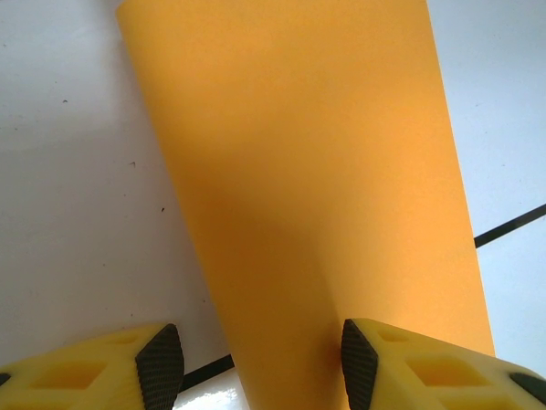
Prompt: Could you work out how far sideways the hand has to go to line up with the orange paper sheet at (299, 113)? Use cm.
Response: Best guess: 1.1 centimeters right.

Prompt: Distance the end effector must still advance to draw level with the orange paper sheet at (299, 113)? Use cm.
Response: The orange paper sheet at (299, 113) is 2.6 centimeters ahead.

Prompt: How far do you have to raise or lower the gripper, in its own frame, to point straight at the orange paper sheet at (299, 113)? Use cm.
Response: The TCP, moving up or down in the gripper's frame to center on the orange paper sheet at (299, 113), needs to go 5.1 centimeters up.

